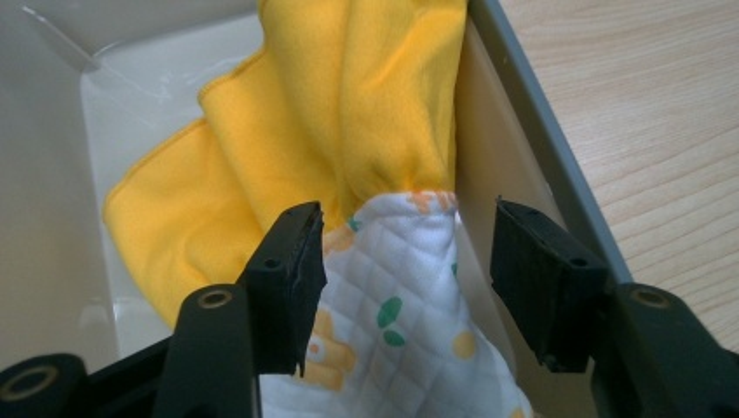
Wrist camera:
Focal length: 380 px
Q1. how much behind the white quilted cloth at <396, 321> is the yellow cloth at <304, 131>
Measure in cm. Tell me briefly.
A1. Close to 2.1 centimeters.

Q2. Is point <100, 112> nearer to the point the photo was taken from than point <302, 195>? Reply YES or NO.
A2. NO

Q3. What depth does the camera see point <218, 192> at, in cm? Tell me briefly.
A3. About 15.6 centimeters.

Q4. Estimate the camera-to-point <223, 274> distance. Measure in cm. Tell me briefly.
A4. I'd estimate 14.4 centimeters.

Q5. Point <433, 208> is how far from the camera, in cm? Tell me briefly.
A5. 9.8 centimeters or so.

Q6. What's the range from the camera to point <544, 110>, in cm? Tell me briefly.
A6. It's about 11.1 centimeters away.

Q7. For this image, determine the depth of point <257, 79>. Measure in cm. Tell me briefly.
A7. About 14.3 centimeters.

